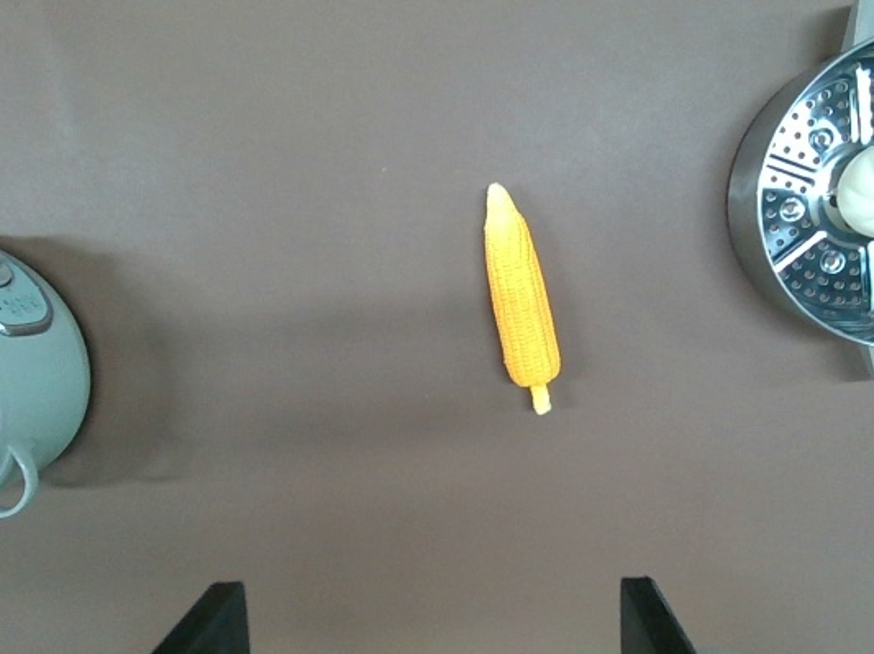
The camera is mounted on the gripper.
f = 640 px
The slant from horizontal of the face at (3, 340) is 84°.
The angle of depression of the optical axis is 77°.
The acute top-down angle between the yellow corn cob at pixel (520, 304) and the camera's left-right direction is 76°.
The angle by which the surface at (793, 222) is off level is 0°.
